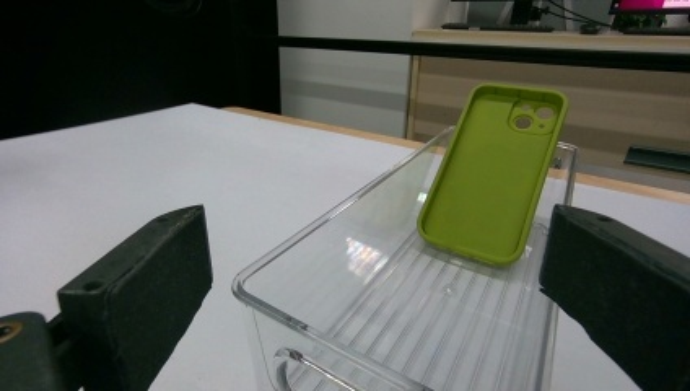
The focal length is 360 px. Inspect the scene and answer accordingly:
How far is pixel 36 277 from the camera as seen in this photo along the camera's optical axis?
0.231 metres

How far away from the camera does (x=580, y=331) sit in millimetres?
194

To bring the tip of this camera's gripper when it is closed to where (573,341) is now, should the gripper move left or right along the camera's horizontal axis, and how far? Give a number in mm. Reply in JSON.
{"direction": "right", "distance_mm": 114}

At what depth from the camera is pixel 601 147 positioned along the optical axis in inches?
48.30

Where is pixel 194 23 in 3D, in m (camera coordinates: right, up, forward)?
(-0.620, 0.710, 1.456)

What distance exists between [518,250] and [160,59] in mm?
1535

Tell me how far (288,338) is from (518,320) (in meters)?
0.149

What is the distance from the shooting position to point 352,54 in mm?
1599

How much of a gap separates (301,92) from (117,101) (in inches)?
33.14

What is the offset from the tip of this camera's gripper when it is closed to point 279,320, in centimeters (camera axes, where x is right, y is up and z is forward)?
(-3.0, -3.4, 0.1)

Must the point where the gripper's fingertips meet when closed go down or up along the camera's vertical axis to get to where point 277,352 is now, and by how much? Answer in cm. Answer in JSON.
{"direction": "down", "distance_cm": 4.9}

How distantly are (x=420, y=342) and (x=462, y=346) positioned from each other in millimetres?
22

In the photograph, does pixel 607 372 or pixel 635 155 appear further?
pixel 635 155

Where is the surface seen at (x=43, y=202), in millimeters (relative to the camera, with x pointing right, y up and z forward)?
(-279, -7, 325)

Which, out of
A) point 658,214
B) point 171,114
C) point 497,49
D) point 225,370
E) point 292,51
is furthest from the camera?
point 292,51

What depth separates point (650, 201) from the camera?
1.124 feet

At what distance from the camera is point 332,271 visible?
7.29 inches

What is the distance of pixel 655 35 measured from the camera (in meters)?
1.159

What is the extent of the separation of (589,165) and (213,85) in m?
1.554

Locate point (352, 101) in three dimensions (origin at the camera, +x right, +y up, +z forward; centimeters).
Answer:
(3.9, 44.3, 168.4)

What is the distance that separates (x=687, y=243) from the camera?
0.276 metres

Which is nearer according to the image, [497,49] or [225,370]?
[225,370]

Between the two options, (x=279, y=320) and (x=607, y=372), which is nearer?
(x=279, y=320)

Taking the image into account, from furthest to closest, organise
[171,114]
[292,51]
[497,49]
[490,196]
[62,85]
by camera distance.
[292,51]
[62,85]
[497,49]
[171,114]
[490,196]

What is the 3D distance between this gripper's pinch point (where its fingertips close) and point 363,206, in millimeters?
84

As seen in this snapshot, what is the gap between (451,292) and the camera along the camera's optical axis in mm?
223

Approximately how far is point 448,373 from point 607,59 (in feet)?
3.352
